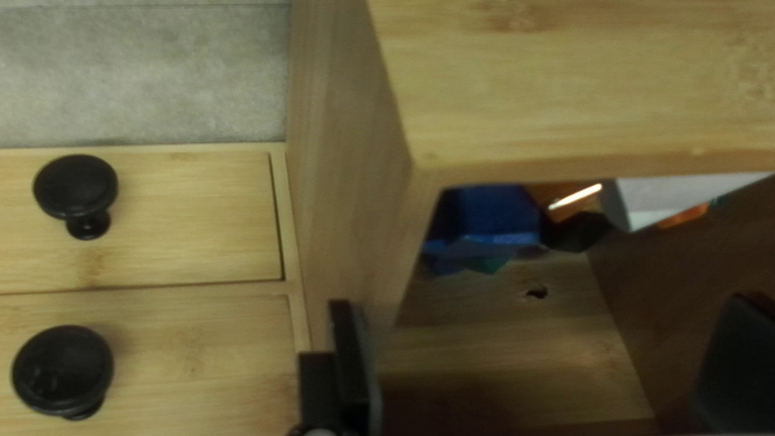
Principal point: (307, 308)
**Question:** Hey, could you tell me where the round black knob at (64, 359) sits relative to the gripper camera? Give me x, y, z in cm, with the axes defined as x forward, y left, z up.
**Answer:** [19.9, 7.7, -1.5]

